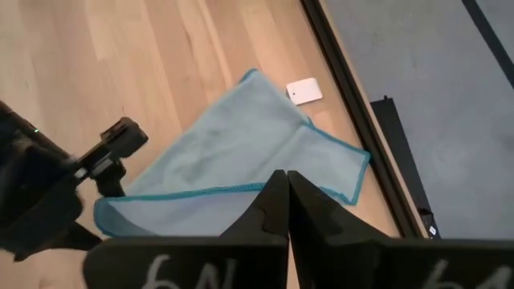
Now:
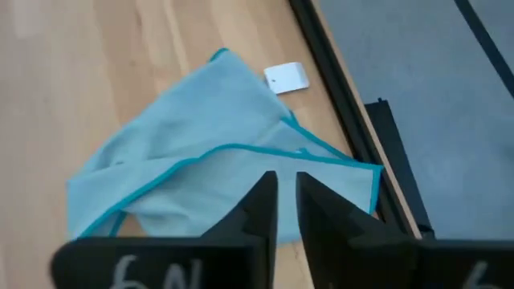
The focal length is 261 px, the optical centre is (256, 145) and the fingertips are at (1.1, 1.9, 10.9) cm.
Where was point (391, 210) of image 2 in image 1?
[394, 192]
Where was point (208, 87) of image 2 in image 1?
[241, 102]
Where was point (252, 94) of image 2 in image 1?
[276, 106]
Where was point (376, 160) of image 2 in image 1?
[381, 151]
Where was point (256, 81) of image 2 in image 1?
[279, 95]
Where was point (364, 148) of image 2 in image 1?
[372, 142]
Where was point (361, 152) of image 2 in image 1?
[370, 146]
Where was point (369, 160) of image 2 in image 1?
[376, 153]
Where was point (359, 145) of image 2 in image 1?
[368, 141]
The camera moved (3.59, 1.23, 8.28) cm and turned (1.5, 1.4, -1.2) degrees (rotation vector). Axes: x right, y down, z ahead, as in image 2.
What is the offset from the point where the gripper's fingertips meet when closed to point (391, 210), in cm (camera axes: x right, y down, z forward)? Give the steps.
Match in image 1: (394, 192)
Lens distortion: small
Corrected for the turn = (394, 192) rotated by (-1.5, -1.4, 1.2) degrees = (386, 201)
Parallax in y = 201 − 210 = -9 px, too small to triangulate
Depth ≈ 28.2 cm
Right of the camera = (x − centre x) × depth / focal length = (391 − 256) × 28.2 / 261 = 14.6 cm
Down from the camera = (y − centre y) × depth / focal length = (210 − 145) × 28.2 / 261 = 7.0 cm
From the fingertips = (right, down, depth) − fingertips = (14.6, 7.0, 28.2) − (1.1, 1.9, 10.9) = (13.5, 5.1, 17.3) cm
Between the fingers? no
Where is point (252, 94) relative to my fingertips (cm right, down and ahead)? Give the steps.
Match in image 1: (276, 106)
Lens distortion: small
Corrected for the turn = (276, 106) rotated by (-1.5, -1.4, 1.2) degrees = (270, 113)
Parallax in y = 113 − 94 = 19 px
Pixels from centre = 113 − 145 = -32 px
Depth = (focal length × move down − pixels from centre × move ahead) / parallax = (261 × 1.23 − (-32) × 8.28) / 19 = (321.03 − (-264.96)) / 19 = 585.99 / 19 = 30.8 cm
Right of the camera = (x − centre x) × depth / focal length = (252 − 256) × 30.8 / 261 = -0.5 cm
Down from the camera = (y − centre y) × depth / focal length = (94 − 145) × 30.8 / 261 = -6.0 cm
From the fingertips = (right, down, depth) − fingertips = (-0.5, -6.0, 30.8) − (1.1, 1.9, 10.9) = (-1.6, -7.9, 19.9) cm
Between the fingers? no
